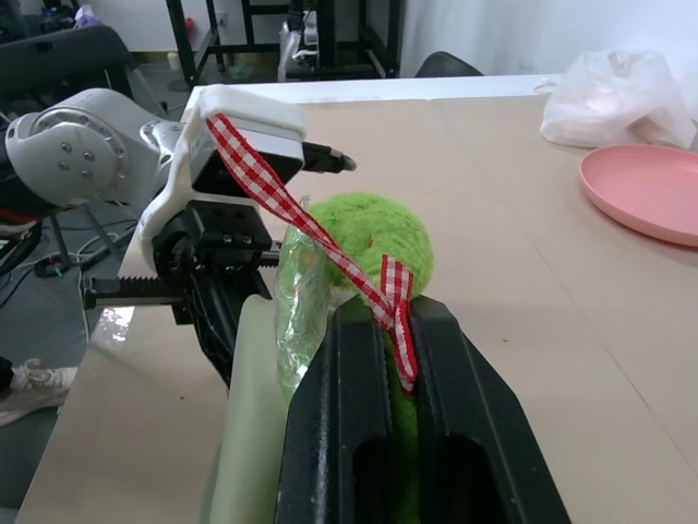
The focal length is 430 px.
Of the two, point x=176, y=236 and the red-and-white ribbon at x=274, y=186, the one nearest the camera is the red-and-white ribbon at x=274, y=186.
Point x=128, y=292 sits 18.2cm from the camera.
The keychain at x=365, y=234 appears at a camera distance of 10.0cm.
The camera is separated from point x=669, y=128 by 56.0cm.
The depth of point x=148, y=403 is 28.8cm.
